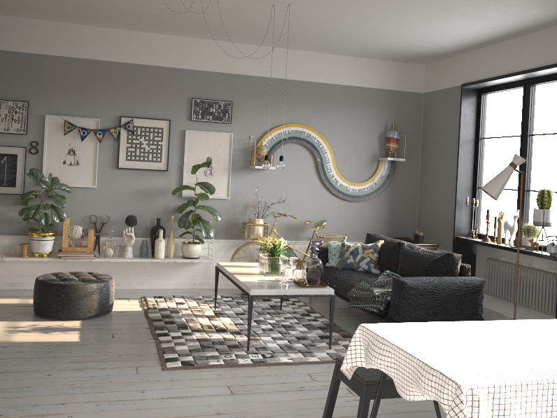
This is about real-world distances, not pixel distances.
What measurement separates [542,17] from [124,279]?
525cm

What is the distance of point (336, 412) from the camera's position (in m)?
3.85

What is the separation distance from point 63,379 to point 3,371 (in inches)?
17.7

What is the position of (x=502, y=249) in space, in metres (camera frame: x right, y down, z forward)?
(2.38, 0.43, 6.58)

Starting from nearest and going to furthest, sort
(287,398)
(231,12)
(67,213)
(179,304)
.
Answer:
(287,398) < (231,12) < (179,304) < (67,213)

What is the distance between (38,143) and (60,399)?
12.7ft

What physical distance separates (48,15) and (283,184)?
10.8ft

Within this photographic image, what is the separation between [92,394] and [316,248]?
2106 millimetres

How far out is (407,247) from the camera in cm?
641

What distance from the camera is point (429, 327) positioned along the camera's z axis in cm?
279

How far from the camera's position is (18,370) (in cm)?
433

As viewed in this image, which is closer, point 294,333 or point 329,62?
point 294,333

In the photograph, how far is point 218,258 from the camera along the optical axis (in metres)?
7.61

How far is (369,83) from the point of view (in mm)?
8006

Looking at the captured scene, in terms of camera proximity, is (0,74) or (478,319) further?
(0,74)

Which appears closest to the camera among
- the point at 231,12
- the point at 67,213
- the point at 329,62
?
the point at 231,12

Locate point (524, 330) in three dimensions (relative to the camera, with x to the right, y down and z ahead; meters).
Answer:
(1.12, 0.55, 2.83)

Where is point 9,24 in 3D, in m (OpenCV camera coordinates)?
(-2.96, -2.03, 6.76)

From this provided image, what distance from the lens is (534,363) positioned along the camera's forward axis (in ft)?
7.56

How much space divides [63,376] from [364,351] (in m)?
2.41

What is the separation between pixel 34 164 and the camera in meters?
6.94

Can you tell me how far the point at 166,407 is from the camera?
3797 mm

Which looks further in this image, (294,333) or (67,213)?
(67,213)
